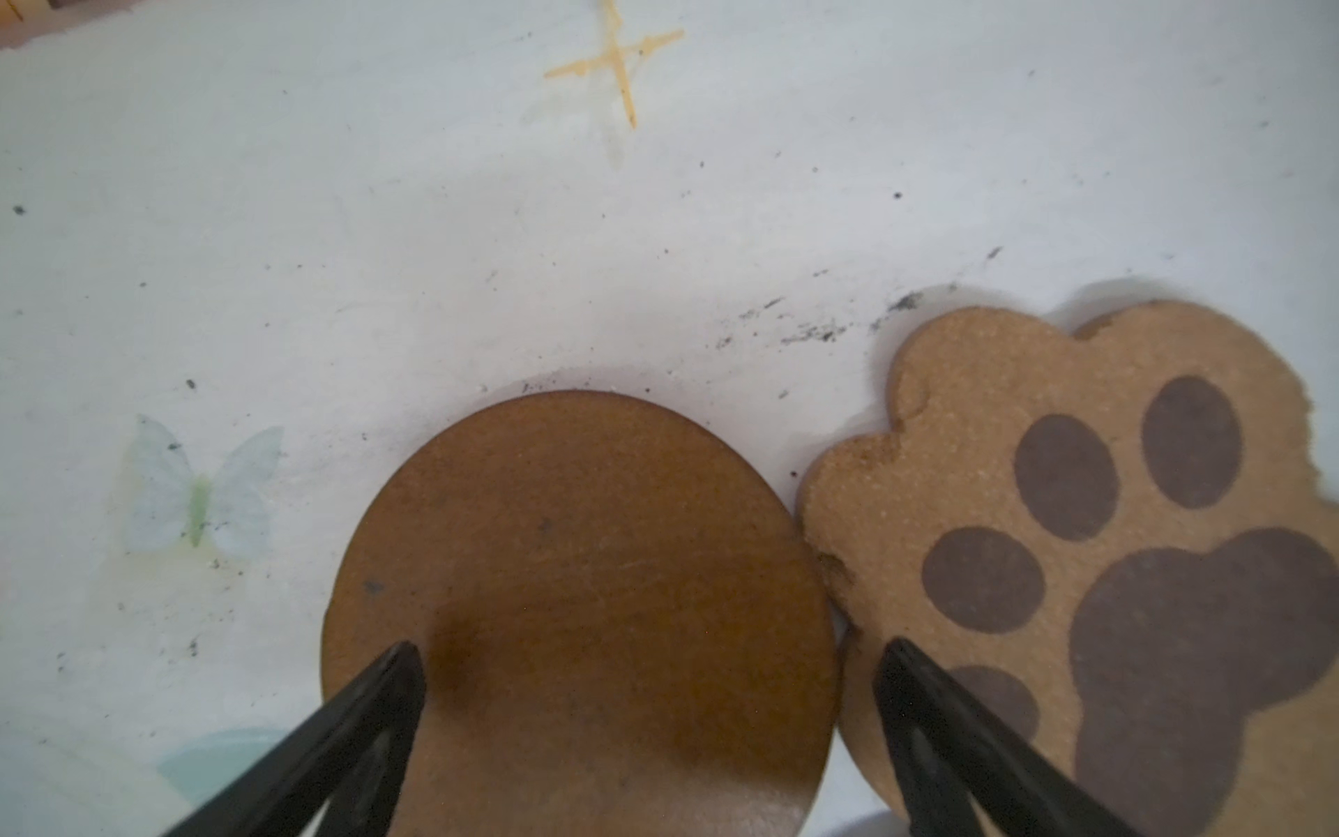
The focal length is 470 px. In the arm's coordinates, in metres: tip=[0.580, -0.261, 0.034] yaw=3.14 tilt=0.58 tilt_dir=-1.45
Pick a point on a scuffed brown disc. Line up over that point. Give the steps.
Scuffed brown disc: at (579, 550)
Where the gripper would land: (649, 667)
Offset right in the picture ≈ -0.015 m
Offset up in the picture ≈ 0.023 m
Picture right, in the arm's axes = (cos(yaw), sin(yaw)) = (cos(3.14), sin(3.14)) = (-1.000, 0.002)
Picture up, in the arm's axes = (-sin(yaw), cos(yaw)) = (-0.002, -1.000)
Move = offset right * picture right + offset up * picture up = -0.015 * (-1.000, 0.002) + 0.023 * (-0.002, -1.000) = (0.015, -0.023) m
Target = tip + move = (0.580, -0.261) + (0.015, -0.023) = (0.595, -0.284) m
Distance to move = sqrt(0.015^2 + (-0.023)^2) = 0.027 m
Lined up already (within 0.02 m)? 0.027 >= 0.02, so no
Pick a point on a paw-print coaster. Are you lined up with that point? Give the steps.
Paw-print coaster: at (1081, 524)
Where the gripper would land: (649, 667)
Offset right in the picture ≈ 0.091 m
Offset up in the picture ≈ 0.027 m
Picture right, in the arm's axes = (cos(yaw), sin(yaw)) = (cos(3.14), sin(3.14)) = (-1.000, 0.002)
Picture up, in the arm's axes = (-sin(yaw), cos(yaw)) = (-0.002, -1.000)
Move = offset right * picture right + offset up * picture up = 0.091 * (-1.000, 0.002) + 0.027 * (-0.002, -1.000) = (-0.091, -0.027) m
Target = tip + move = (0.580, -0.261) + (-0.091, -0.027) = (0.489, -0.288) m
Distance to move = sqrt((-0.091)^2 + (-0.027)^2) = 0.095 m
Lined up (within 0.02 m)? 0.095 >= 0.02, so no
